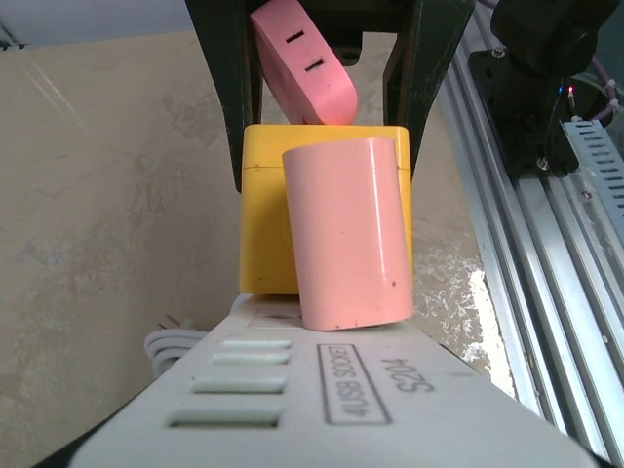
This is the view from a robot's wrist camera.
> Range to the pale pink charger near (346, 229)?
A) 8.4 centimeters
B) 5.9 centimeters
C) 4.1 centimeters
A
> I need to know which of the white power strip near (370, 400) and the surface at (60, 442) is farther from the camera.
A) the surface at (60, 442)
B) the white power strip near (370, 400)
A
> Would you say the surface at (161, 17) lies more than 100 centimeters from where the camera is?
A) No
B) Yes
A
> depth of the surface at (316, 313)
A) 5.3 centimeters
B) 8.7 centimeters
B
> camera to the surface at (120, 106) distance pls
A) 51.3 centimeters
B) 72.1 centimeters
A
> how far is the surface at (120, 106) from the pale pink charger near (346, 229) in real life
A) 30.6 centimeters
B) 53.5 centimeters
B
